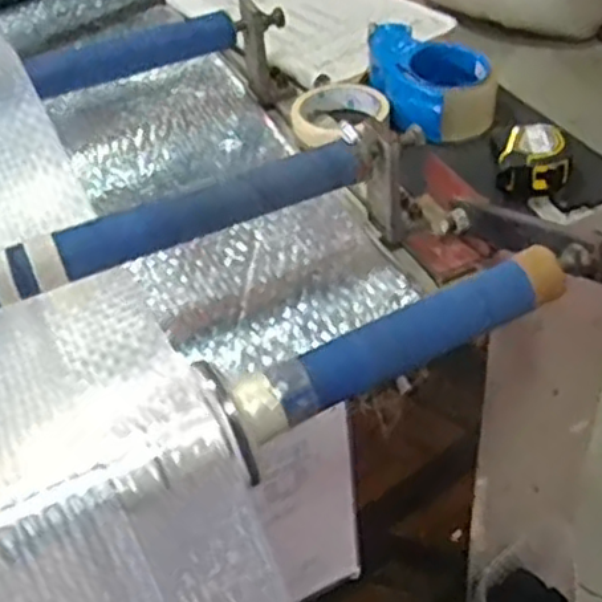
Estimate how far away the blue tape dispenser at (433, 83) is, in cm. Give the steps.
Edge pixels: (370, 83), (498, 84)
Real span ≈ 12.8 cm
Span in the image = sqrt((498 - 370)^2 + (84 - 83)^2) = 128 px
Focal length ≈ 850 px
Distance from the camera = focal length * real span / span in the image = 850 * 12.8 / 128 = 85.0 cm
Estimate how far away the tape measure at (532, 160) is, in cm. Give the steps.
Edge pixels: (495, 160), (572, 160)
Real span ≈ 6.9 cm
Span in the image = 572 - 495 = 77 px
Distance from the camera = focal length * real span / span in the image = 850 * 6.9 / 77 = 76.2 cm
